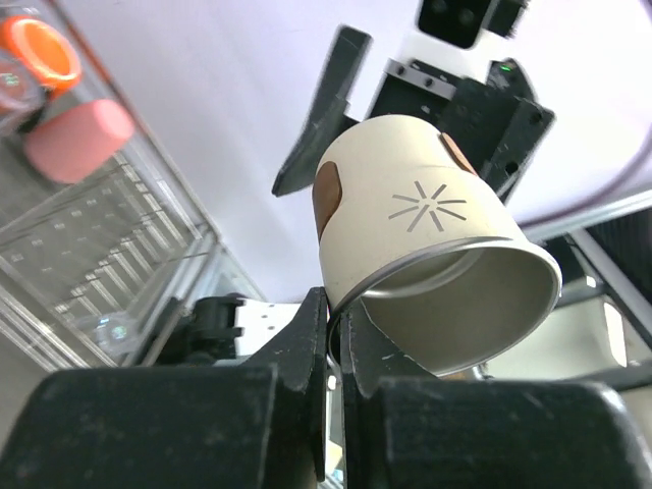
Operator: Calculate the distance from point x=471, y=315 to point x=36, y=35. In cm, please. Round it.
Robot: The distance is about 55 cm.
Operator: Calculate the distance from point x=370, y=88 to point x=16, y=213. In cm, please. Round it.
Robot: The distance is about 53 cm.
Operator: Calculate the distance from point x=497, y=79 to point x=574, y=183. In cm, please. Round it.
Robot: The distance is about 56 cm.
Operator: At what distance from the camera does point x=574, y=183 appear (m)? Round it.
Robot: Maybe 0.75 m.
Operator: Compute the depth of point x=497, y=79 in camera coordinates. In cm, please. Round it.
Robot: The camera is 30 cm from point x=497, y=79.
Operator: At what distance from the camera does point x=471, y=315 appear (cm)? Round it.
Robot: The depth is 16 cm.
